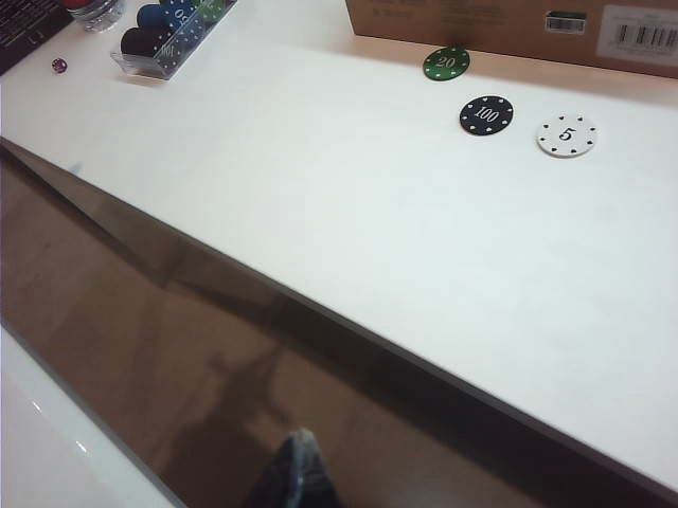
1. Compute the lateral displacement of the chip from the center of the fingertips. Reply in plain English.
For the chip: 86 millimeters to the right.
2. From where this photo was taken, how far away is the chip? Reply in plain English.
That's 406 millimeters.
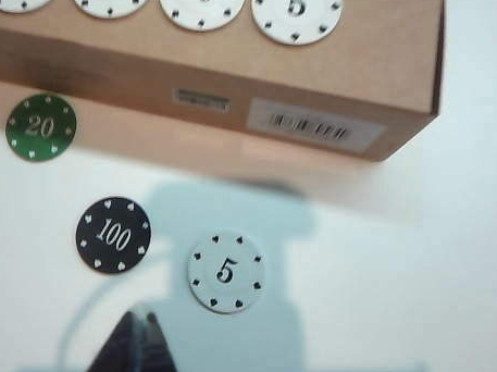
3. Compute the lateral displacement of the black chip seen at x=113, y=233 from the center of the fingertips. Reply in plain English.
For the black chip seen at x=113, y=233: 31 millimeters to the left.
4. From where this photo was taken, how far away is the lone white chip seen at x=227, y=271? Reply in plain English.
That's 246 millimeters.
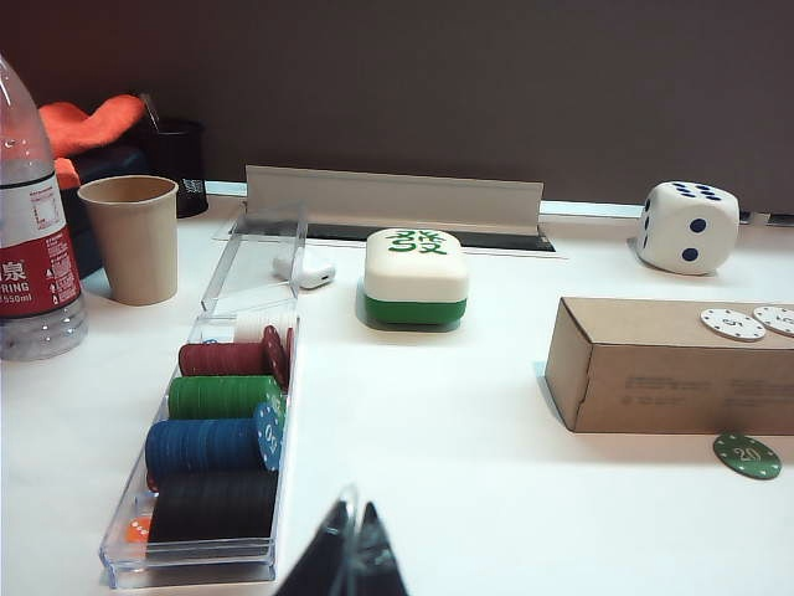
5. Compute the lateral displacement of the green-and-white case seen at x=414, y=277 from the center of the fingertips. Reply in plain English.
For the green-and-white case: 12 millimeters to the right.
6. From where this photo was taken, how far away is the green chip? Reply in plain English.
That's 356 millimeters.
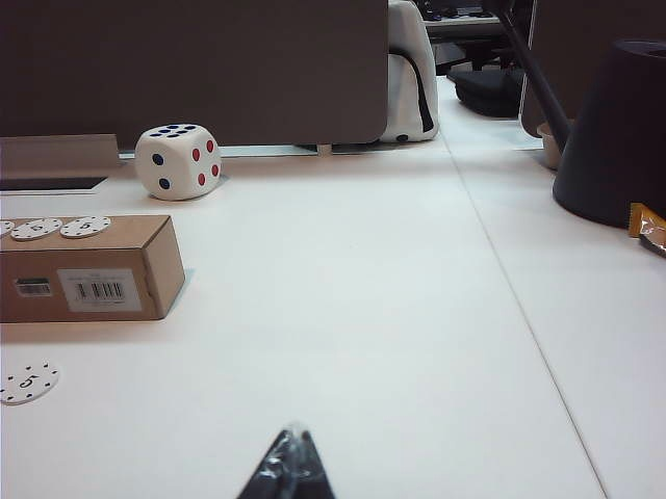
7. Compute the lateral displacement of the white chip seen at x=28, y=384 from the center of the fingertips. Reply in plain English.
For the white chip seen at x=28, y=384: 210 millimeters to the left.
8. From where this photo was taken, how far away is the white chip seen at x=28, y=384? Reply in plain English.
That's 329 millimeters.
